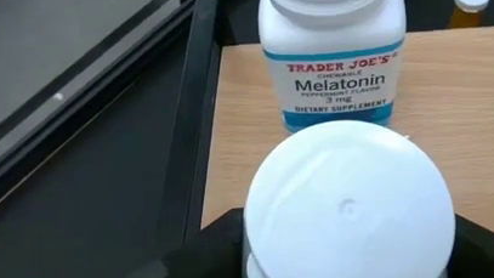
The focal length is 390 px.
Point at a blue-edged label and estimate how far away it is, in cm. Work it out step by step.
Position in the image: (336, 85)
Edges: (277, 91), (396, 82)
Size in the image = sqrt((396 - 277)^2 + (91 - 82)^2) = 119 px
True size: about 4.4 cm
Distance from the camera = focal length * true size / size in the image = 390 * 4.4 / 119 = 14.4 cm
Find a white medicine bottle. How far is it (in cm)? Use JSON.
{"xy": [330, 0], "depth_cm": 10.9}
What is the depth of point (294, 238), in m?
0.079
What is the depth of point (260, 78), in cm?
19.6
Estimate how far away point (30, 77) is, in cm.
155.0
